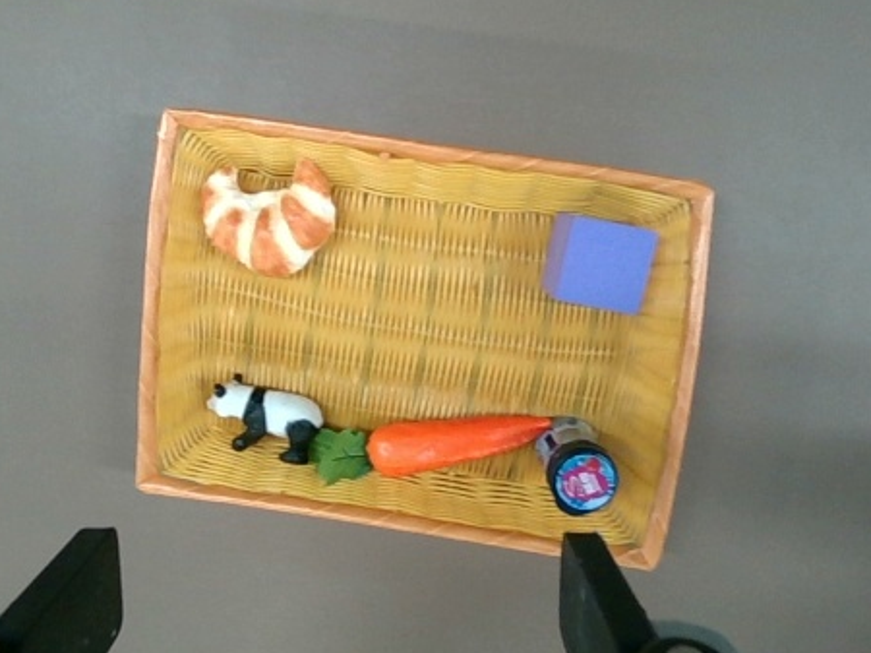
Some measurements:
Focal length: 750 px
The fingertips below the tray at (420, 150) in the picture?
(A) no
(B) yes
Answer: B
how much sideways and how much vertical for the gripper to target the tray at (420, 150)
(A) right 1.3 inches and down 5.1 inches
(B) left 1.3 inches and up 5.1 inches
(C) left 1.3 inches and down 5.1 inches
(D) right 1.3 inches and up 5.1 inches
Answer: D
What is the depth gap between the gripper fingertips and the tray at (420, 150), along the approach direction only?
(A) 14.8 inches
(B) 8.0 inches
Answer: A
